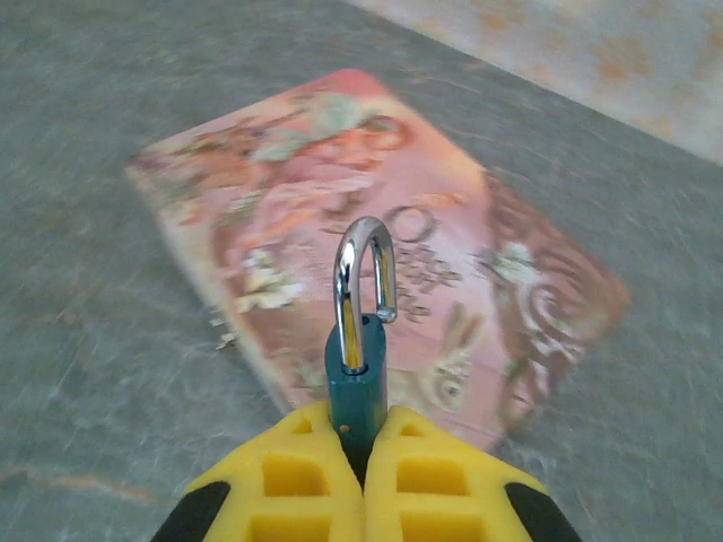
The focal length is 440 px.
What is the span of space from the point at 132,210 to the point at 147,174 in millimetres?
106

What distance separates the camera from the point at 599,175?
0.41m

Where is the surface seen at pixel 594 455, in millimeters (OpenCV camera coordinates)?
(143, 118, 274)

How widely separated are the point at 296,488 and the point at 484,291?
174mm

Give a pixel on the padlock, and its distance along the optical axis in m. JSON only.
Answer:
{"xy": [357, 384], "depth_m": 0.078}

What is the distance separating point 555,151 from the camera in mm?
425

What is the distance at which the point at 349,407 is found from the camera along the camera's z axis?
0.263 ft

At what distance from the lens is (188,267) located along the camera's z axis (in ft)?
0.73

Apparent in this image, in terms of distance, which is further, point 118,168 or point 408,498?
point 118,168

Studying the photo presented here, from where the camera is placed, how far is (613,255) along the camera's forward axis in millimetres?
362

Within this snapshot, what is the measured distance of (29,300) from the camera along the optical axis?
29.1cm

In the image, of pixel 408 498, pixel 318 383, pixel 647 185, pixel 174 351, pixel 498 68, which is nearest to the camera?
pixel 408 498

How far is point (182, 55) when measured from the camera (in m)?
0.45

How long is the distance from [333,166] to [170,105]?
0.754ft

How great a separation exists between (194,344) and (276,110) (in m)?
0.16

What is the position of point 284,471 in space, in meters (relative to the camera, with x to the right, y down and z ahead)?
(-0.014, 0.034, 0.072)

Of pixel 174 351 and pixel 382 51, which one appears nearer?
pixel 174 351

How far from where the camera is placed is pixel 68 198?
33.8 cm
